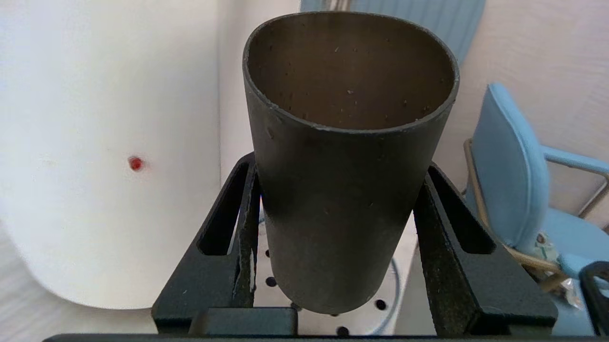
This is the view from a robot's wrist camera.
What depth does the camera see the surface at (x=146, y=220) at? 0.204 m
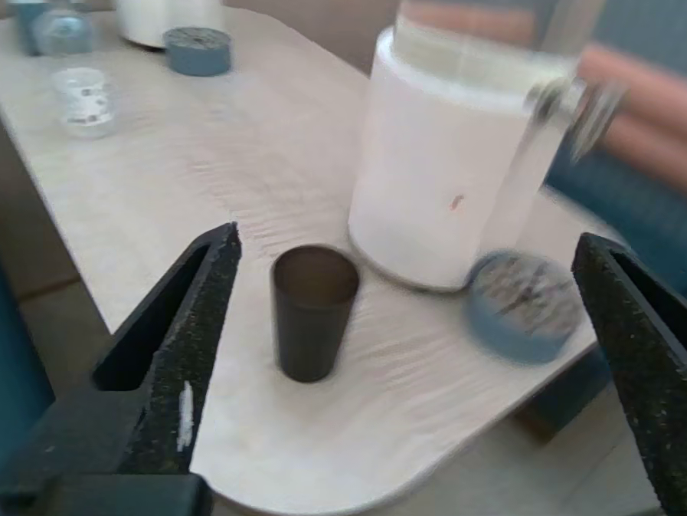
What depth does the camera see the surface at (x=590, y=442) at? 1.289 m
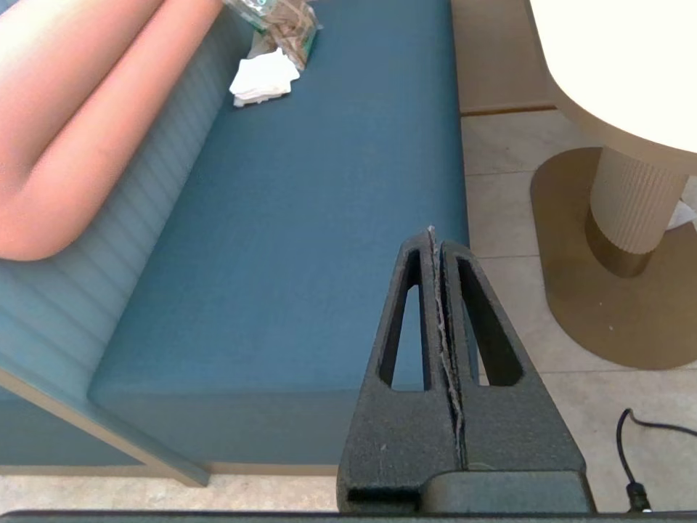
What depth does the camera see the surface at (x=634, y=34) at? 0.448 m
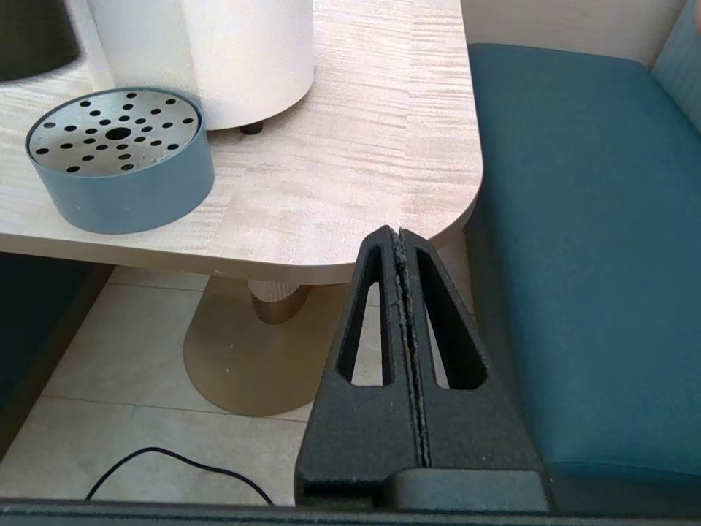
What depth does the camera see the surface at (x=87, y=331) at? 1.122 m
